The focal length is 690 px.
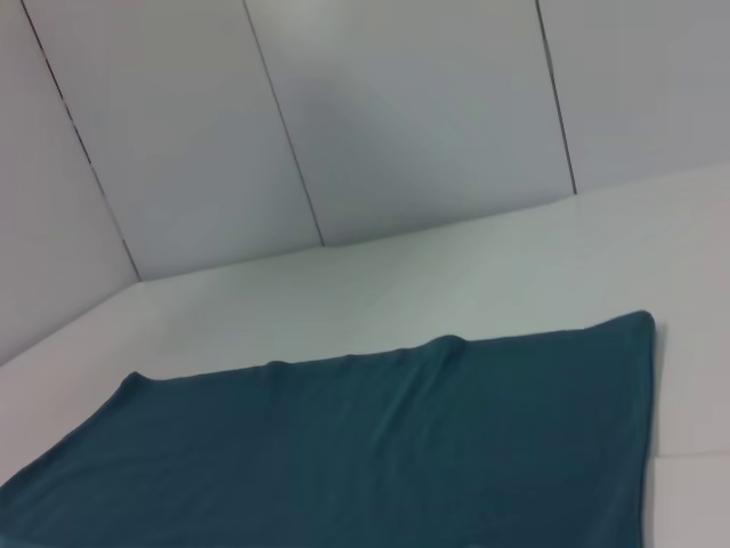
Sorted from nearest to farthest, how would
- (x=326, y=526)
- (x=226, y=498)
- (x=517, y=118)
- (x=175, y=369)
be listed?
1. (x=326, y=526)
2. (x=226, y=498)
3. (x=175, y=369)
4. (x=517, y=118)

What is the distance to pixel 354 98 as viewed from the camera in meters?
0.96

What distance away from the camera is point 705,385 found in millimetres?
445

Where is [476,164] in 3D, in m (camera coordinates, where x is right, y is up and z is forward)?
(0.143, 0.152, 0.944)

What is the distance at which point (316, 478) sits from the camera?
47.2 cm

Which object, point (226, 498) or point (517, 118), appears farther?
point (517, 118)

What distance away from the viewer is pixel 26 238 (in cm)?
108.0

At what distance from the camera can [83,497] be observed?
552 mm

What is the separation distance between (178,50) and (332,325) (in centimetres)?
53.1

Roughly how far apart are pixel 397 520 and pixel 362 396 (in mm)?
172

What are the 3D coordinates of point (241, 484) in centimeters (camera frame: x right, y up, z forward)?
(-9.3, -14.8, 49.5)

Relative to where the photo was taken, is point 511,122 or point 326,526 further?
point 511,122

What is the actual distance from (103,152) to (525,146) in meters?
0.70

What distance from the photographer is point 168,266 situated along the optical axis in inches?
48.09

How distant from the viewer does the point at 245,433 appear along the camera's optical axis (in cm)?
57.1

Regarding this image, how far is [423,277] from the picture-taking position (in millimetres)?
812

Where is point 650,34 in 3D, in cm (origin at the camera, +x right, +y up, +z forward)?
(32.6, 28.3, 81.6)

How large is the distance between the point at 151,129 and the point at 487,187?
1.786 feet

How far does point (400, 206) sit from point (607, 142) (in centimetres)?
29.1

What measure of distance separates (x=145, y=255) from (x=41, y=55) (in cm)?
35.9

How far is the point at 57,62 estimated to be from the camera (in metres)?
1.12

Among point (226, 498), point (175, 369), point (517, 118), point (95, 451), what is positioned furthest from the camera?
point (517, 118)
